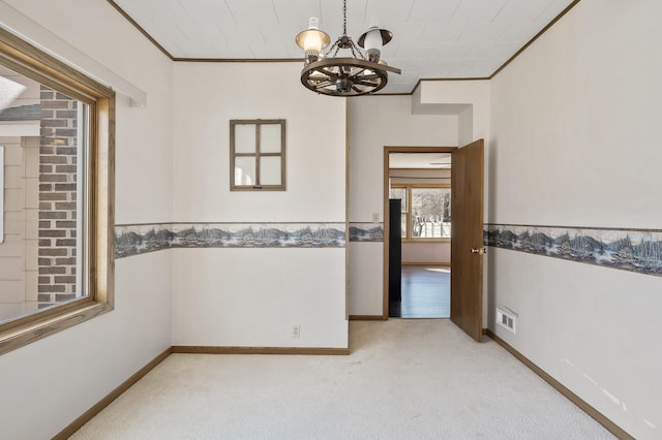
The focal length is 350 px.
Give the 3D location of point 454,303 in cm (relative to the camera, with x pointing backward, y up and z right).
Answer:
(-417, -99, 147)

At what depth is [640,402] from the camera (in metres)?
1.91

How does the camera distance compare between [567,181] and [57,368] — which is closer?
[57,368]

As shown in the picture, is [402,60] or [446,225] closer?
[402,60]

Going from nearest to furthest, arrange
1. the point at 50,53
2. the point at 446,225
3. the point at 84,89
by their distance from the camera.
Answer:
the point at 50,53 → the point at 84,89 → the point at 446,225

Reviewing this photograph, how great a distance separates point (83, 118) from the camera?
7.66 feet

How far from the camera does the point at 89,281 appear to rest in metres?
2.35

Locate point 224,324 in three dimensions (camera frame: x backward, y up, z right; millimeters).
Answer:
(-3287, -982, -992)

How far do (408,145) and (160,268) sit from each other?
9.98 feet

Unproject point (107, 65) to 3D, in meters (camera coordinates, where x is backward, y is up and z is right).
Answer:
(-2.38, 1.05, -1.52)

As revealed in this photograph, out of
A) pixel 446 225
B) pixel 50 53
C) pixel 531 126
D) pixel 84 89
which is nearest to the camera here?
pixel 50 53

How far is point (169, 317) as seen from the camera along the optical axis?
325 centimetres

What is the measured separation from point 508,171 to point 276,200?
2.26 meters

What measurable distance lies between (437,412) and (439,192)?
7709mm

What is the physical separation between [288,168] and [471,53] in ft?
6.49

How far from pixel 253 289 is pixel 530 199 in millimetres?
2586

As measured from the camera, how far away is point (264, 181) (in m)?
3.28

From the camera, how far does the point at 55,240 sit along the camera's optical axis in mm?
2152

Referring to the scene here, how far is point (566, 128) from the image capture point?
2.56 meters

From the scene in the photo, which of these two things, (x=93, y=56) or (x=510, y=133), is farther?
(x=510, y=133)

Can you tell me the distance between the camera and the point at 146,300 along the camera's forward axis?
9.37ft

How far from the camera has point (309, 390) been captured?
2.56 meters

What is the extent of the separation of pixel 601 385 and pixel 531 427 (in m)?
0.52
